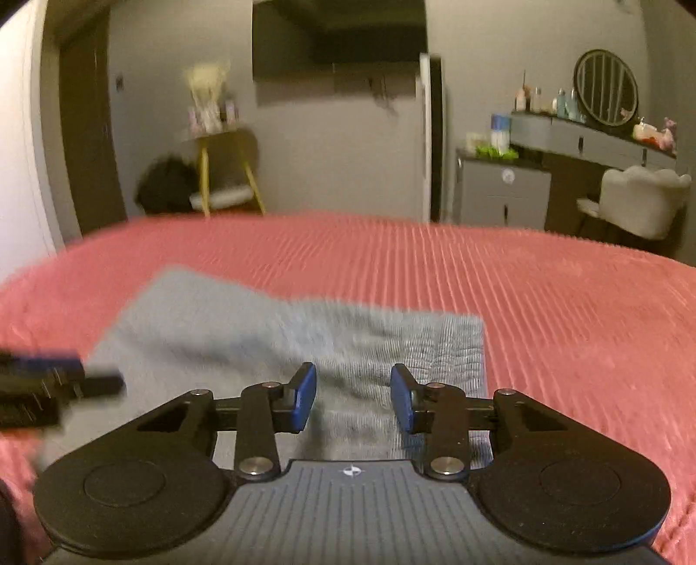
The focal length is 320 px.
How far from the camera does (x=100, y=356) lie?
0.210 m

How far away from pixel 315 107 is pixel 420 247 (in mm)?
1562

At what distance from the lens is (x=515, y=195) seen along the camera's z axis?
1.210 m

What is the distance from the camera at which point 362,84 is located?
59.16 inches

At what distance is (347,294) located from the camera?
14.24 inches

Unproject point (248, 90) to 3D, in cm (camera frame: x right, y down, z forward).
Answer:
(-63.8, -124.6, 159.7)

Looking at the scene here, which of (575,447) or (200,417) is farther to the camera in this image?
(200,417)

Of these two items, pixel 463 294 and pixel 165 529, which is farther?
pixel 463 294

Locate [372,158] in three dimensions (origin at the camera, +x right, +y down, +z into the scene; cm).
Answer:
(10.2, -77.9, 171.6)

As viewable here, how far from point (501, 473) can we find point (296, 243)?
469mm

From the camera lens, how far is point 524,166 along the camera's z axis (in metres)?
1.155

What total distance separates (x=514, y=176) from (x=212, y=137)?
5.663 feet

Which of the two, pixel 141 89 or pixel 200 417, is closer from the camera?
pixel 200 417

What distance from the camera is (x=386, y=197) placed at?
5.947 feet

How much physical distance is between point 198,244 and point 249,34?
1.736 metres

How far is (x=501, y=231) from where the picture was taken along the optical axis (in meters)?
0.533

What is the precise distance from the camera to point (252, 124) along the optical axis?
171.3 centimetres
